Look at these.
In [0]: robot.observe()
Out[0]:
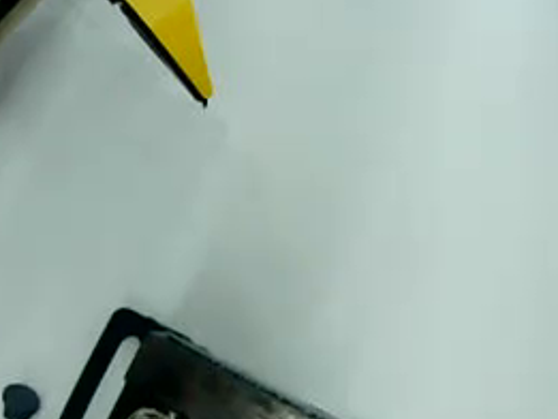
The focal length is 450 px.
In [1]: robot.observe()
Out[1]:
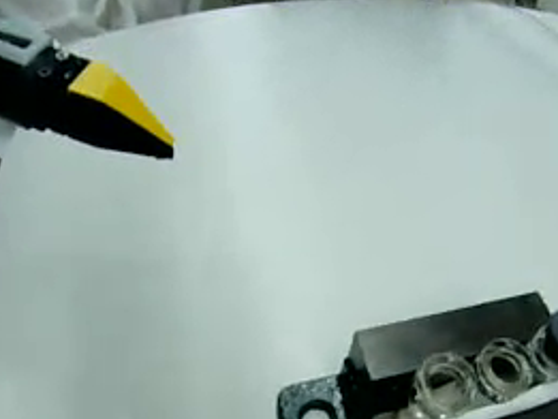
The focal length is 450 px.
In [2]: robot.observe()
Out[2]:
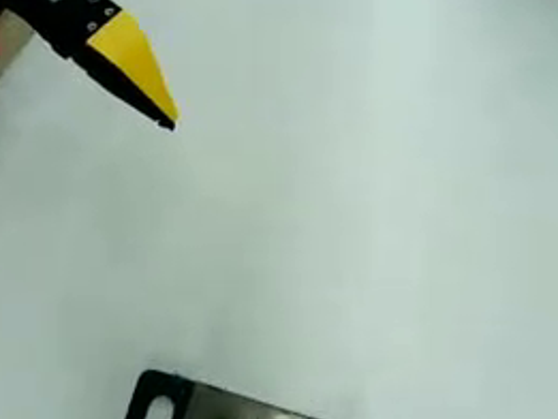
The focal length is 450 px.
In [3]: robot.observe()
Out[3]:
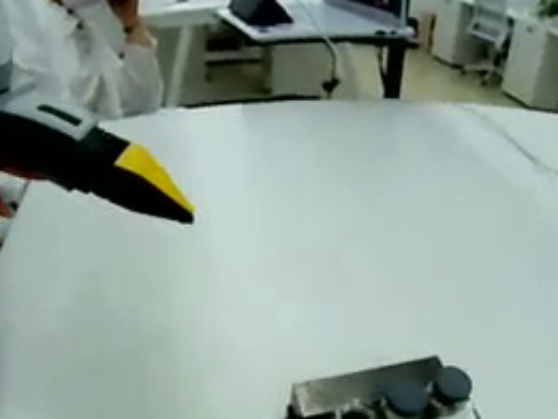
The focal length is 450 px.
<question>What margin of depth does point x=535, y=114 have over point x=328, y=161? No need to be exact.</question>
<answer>0.25 m</answer>
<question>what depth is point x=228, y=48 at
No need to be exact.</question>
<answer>3.83 m</answer>
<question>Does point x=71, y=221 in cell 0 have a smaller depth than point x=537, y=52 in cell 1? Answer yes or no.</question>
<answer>Yes</answer>
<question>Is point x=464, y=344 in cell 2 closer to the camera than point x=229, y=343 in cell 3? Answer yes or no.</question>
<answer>Yes</answer>
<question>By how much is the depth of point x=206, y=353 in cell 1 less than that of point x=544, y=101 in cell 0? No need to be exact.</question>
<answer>0.05 m</answer>
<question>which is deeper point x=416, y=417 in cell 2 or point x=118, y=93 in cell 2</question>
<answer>Point x=416, y=417 in cell 2</answer>
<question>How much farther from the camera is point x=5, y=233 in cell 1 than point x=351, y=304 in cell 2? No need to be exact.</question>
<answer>0.04 m</answer>
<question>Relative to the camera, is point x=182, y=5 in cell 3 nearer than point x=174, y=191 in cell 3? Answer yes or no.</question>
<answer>No</answer>
